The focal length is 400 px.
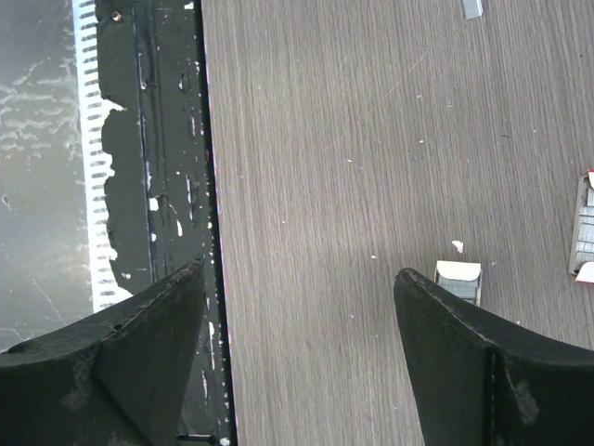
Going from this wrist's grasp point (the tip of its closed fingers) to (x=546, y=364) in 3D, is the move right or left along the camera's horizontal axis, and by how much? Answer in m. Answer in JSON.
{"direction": "right", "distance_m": 0.035}

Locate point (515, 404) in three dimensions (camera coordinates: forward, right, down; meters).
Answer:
(0.063, 0.036, 0.029)

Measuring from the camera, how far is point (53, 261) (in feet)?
1.269

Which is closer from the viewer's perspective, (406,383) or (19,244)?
(406,383)

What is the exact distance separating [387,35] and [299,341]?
251mm

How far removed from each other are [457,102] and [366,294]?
0.523 ft

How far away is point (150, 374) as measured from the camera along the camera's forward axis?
3.90 inches

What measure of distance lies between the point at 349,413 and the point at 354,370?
3.4 cm

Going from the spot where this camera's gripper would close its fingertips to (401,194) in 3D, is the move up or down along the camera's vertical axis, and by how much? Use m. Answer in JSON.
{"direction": "up", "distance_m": 0.041}

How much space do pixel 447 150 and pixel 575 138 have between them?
0.086 meters

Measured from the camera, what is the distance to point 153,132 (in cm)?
36.4

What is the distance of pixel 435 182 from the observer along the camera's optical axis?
0.299m

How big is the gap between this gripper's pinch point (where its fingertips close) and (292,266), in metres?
0.179

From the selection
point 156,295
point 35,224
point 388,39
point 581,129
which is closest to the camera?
point 156,295

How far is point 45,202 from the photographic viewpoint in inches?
15.38

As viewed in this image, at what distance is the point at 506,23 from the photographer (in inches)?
11.35

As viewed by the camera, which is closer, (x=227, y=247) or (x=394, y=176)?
(x=394, y=176)

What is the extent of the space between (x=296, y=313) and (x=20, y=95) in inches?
13.69

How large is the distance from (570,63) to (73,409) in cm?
34.2

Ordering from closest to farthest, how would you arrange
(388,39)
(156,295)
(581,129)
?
(156,295), (581,129), (388,39)

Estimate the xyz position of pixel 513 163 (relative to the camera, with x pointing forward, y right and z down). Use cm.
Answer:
(28.5, 15.6, -4.2)

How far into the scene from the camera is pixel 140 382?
0.304 feet

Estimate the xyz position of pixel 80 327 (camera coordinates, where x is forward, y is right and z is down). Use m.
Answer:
(0.088, -0.047, 0.023)

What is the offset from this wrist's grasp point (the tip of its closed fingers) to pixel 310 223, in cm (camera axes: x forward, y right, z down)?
(17.5, 1.1, -1.9)

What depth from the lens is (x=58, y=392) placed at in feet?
0.205

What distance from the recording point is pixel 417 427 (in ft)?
0.977
